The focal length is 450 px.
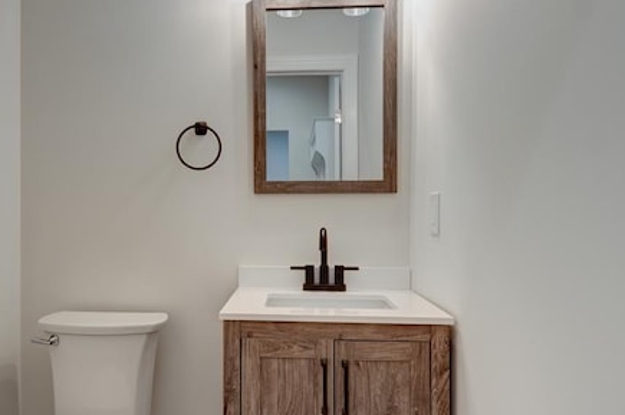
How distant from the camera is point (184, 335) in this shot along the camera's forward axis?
1.81 metres

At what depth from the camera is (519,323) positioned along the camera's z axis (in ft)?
3.50

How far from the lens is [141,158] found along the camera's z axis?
5.96 feet

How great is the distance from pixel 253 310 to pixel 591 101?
1.00 meters

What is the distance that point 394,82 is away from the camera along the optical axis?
188 cm

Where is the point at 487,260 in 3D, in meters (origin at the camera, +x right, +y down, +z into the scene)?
(0.44, 0.14, 1.22)

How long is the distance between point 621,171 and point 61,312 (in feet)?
6.11

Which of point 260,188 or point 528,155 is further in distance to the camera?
point 260,188

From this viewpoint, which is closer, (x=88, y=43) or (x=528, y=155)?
(x=528, y=155)

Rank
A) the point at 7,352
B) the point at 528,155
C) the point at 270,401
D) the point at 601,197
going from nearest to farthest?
the point at 601,197
the point at 528,155
the point at 270,401
the point at 7,352

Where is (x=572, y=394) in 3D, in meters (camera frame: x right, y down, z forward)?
(0.46, 0.34, 0.88)

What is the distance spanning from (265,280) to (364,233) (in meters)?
0.45

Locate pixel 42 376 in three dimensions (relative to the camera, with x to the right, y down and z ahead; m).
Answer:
(-1.15, 0.72, 1.78)

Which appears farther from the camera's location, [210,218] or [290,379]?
[210,218]

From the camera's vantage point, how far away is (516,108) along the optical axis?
1.09m

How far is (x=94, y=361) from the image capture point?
5.14 ft

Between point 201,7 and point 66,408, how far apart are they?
1.67 meters

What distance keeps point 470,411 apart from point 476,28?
1.06 m

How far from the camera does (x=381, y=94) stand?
1886mm

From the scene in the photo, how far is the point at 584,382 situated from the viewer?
2.80ft

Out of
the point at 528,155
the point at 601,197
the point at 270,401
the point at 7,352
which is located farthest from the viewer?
the point at 7,352

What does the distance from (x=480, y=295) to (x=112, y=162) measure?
1.46 metres

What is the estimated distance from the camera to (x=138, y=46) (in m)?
1.83
